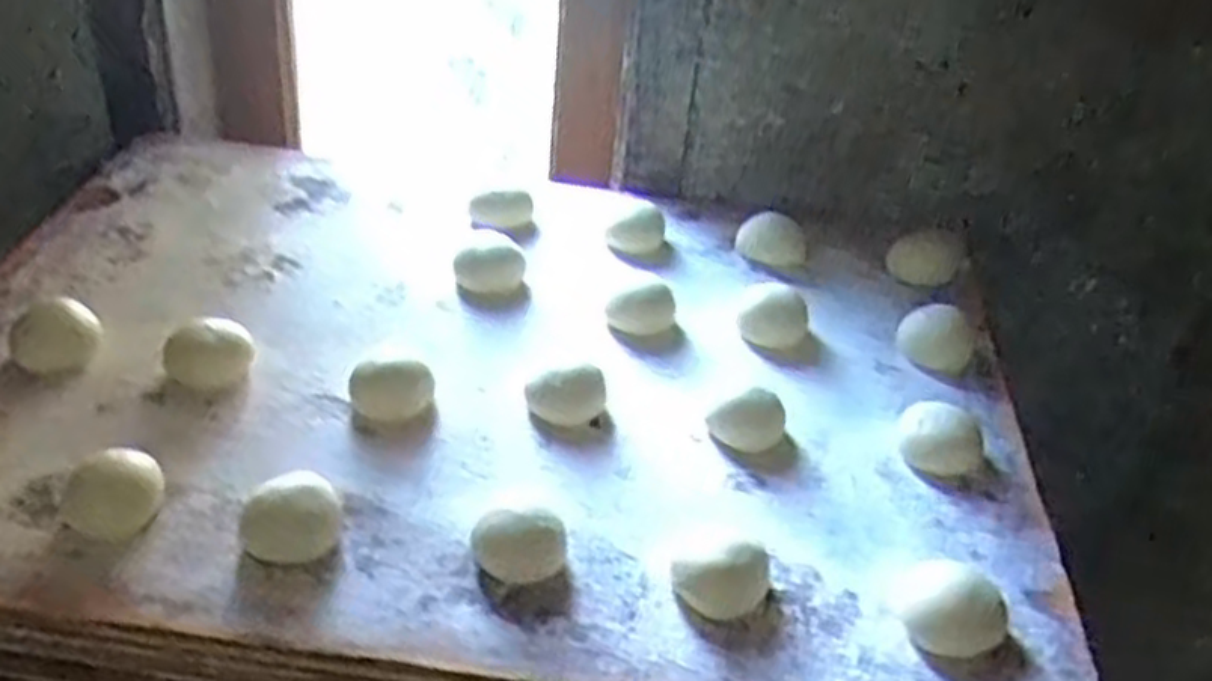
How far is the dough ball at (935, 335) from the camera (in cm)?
62.6
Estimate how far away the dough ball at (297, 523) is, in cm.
47.2
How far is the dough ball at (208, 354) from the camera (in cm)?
57.2
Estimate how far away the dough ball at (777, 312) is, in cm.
62.4
